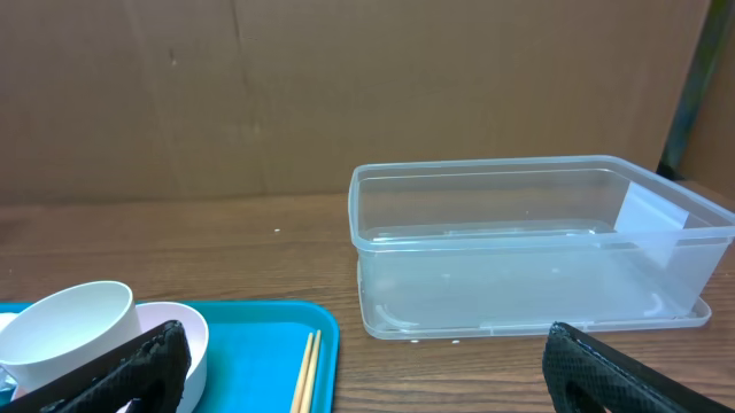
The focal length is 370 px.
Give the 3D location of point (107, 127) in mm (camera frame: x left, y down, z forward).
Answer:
(406, -122, 584)

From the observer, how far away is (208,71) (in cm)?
54.7

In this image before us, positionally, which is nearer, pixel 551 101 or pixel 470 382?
pixel 470 382

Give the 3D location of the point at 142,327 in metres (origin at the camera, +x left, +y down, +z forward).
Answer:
(0.176, 0.097, 0.294)

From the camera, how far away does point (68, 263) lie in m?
0.47

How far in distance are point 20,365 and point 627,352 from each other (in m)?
0.43

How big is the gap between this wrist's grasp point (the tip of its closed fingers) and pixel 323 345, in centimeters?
24.8

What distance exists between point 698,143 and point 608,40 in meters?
0.25

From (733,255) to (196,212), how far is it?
0.72 metres

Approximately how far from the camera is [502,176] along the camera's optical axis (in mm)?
442

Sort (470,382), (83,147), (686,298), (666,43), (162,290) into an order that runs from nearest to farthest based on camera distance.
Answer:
(470,382)
(686,298)
(162,290)
(666,43)
(83,147)

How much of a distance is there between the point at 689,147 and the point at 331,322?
2.237ft

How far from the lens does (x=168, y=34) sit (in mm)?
523

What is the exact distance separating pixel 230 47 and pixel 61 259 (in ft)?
1.20

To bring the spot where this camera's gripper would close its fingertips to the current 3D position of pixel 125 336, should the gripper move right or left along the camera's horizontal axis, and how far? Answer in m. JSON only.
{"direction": "left", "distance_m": 0.154}

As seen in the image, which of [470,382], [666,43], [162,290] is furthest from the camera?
[666,43]

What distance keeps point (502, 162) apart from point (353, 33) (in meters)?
0.28

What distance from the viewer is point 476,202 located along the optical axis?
461 mm

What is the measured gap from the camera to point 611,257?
29.4 centimetres

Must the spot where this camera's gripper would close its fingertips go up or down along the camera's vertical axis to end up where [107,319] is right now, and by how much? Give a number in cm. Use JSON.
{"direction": "down", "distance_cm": 4.4}

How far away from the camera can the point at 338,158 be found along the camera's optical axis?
61.4 cm

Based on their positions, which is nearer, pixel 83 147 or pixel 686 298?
pixel 686 298

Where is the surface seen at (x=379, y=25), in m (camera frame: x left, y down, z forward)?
(-0.022, -0.252, 0.522)

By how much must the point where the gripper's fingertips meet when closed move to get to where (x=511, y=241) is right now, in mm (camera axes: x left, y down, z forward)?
(-112, -7, 188)

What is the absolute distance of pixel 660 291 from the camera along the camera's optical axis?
0.32 m

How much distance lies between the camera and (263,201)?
24.55 inches

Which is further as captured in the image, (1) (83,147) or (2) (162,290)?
(1) (83,147)
